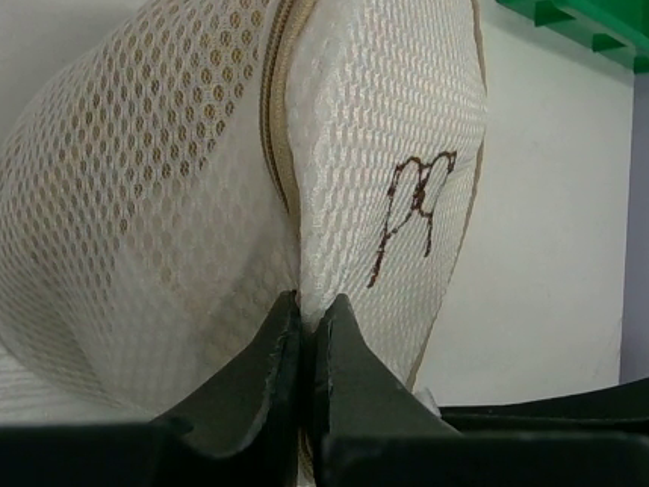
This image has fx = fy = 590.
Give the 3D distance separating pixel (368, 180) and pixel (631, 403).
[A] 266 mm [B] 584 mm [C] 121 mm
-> [C]
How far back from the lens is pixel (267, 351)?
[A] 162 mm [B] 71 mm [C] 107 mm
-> [C]
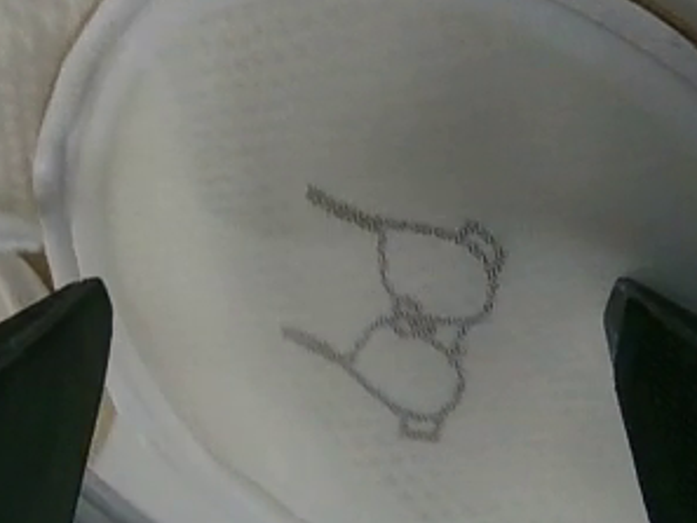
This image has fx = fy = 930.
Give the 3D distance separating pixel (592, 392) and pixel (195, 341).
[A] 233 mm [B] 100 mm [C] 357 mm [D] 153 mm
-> [B]
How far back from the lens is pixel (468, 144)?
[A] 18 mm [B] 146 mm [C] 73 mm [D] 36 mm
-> [B]
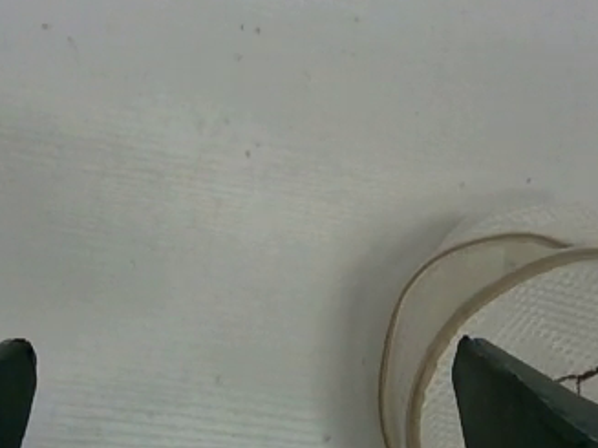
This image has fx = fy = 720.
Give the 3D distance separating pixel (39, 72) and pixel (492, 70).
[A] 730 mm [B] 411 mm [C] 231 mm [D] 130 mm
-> [C]
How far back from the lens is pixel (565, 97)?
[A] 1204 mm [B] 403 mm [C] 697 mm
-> [B]
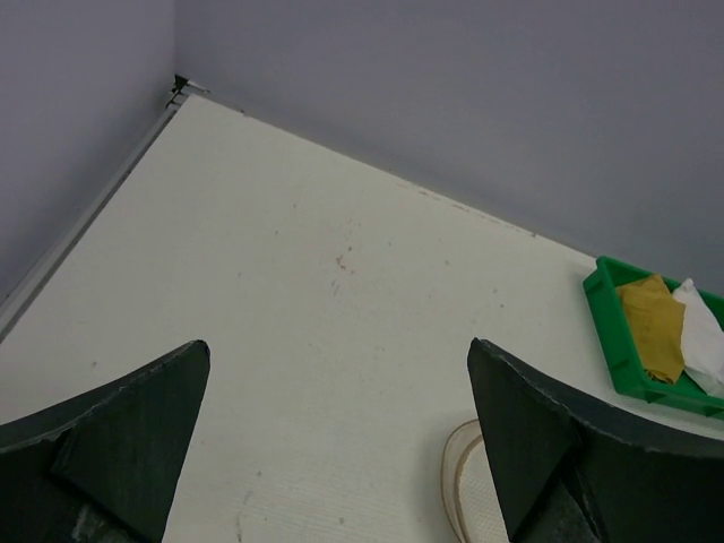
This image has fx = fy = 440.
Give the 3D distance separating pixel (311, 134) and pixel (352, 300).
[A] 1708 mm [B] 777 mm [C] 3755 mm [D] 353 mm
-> [D]
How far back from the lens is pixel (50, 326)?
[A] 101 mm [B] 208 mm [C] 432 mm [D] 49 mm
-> [C]
